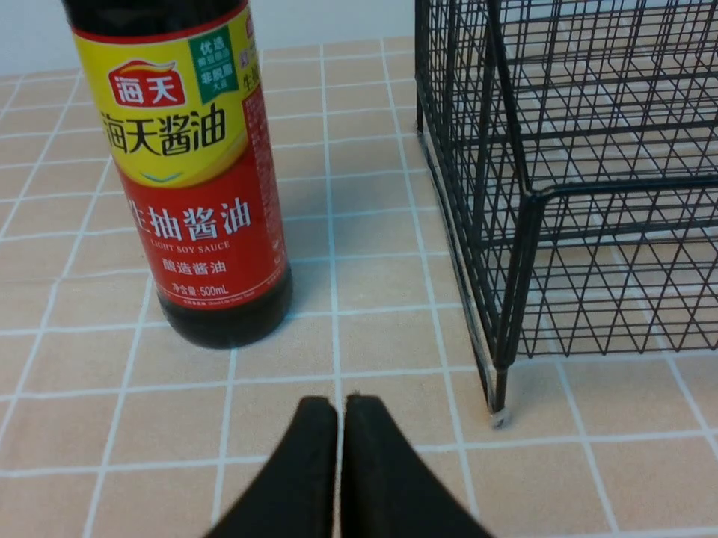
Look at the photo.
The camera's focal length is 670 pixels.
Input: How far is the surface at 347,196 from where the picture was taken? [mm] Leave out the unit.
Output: 405
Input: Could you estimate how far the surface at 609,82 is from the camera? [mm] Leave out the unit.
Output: 470
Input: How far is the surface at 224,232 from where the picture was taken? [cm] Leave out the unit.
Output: 27.5
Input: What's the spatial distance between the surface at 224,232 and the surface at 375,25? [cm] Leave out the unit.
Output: 35.6
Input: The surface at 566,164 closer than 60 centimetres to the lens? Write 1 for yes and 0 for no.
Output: 1
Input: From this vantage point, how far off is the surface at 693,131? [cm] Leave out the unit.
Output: 43.7
